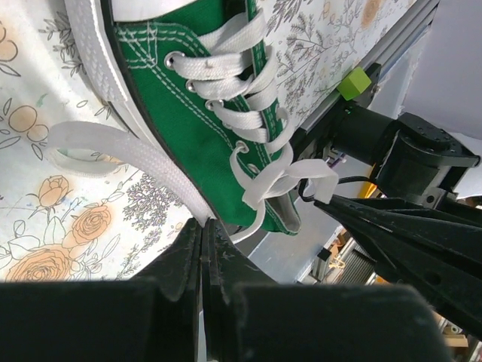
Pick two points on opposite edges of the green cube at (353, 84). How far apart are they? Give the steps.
Physical size ~ 3.6 cm
Opposite edges: (342, 94), (366, 74)
Size in pixels = sqrt((366 - 342)**2 + (94 - 74)**2) = 31 px
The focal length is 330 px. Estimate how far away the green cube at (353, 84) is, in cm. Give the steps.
Distance from the camera = focal length * physical size / size in pixels = 330 * 3.6 / 31 = 38.3 cm
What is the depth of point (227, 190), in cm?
23.5
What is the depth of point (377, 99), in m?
0.533
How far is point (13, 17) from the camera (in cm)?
12.4
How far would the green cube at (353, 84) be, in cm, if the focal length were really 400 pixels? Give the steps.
Distance from the camera = focal length * physical size / size in pixels = 400 * 3.6 / 31 = 46.5 cm
